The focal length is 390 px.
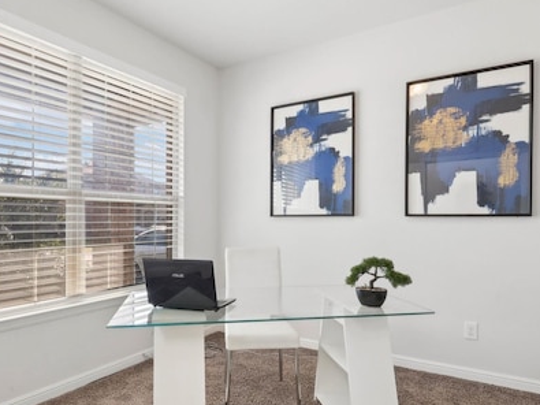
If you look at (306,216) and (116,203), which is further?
(306,216)

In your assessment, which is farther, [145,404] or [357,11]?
[357,11]

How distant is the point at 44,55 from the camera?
2355 millimetres

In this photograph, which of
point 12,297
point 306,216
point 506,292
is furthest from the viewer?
point 306,216

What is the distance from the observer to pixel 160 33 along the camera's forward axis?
10.3ft

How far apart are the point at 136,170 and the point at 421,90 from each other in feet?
7.22

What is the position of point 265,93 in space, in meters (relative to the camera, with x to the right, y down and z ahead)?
(-0.05, -0.98, 3.61)

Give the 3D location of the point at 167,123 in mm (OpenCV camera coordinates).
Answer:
(-884, -662, 3295)

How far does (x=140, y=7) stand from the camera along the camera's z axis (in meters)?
2.76

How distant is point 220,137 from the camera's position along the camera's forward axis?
3827 mm

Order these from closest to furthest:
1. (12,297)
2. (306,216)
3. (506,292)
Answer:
(12,297)
(506,292)
(306,216)

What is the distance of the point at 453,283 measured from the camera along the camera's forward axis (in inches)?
110

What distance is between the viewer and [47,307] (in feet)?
7.43

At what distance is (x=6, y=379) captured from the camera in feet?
6.54

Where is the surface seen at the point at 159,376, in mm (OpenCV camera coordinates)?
(-482, 757, 1596)

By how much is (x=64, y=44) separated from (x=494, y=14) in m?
2.80

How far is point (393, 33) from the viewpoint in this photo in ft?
10.1

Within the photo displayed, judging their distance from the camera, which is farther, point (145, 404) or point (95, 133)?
point (95, 133)

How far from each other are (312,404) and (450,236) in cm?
150

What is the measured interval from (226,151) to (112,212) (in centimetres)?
137

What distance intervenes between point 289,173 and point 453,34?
1.53 metres

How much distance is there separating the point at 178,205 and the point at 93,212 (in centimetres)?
88

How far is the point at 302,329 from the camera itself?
3343mm
